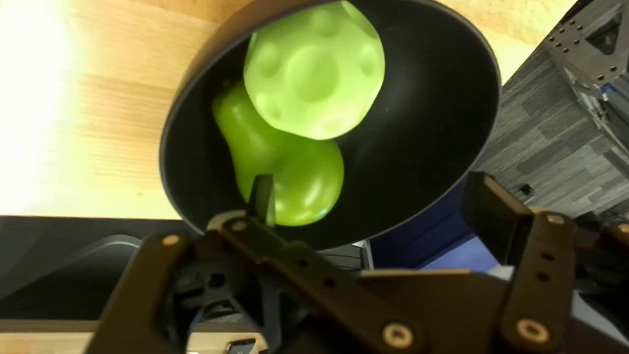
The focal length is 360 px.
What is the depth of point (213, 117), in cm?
19.9
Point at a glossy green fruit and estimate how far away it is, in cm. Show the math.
Position in the image: (300, 182)
Opposite edges: (220, 130), (334, 204)
Size in pixels = √((334 - 220)² + (204 - 130)²) = 136 px
Real size ≈ 7.7 cm
Depth = focal length · real size / size in pixels = 360 · 7.7 / 136 = 20.4 cm
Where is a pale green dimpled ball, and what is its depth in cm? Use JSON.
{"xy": [314, 73], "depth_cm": 15.2}
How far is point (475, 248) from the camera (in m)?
1.61
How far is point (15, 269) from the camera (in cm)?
103.3
